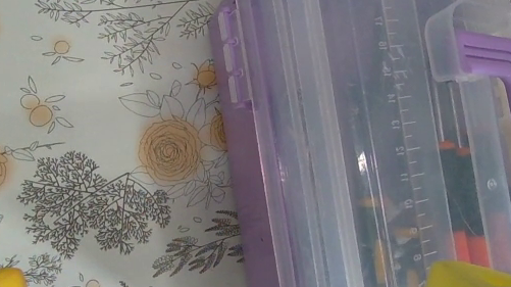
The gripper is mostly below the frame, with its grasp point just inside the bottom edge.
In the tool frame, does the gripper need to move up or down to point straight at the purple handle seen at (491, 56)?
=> It's up.
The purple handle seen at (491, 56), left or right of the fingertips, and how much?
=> Around 0.120 meters right.
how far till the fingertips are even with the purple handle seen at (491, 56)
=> Estimated 0.106 meters.
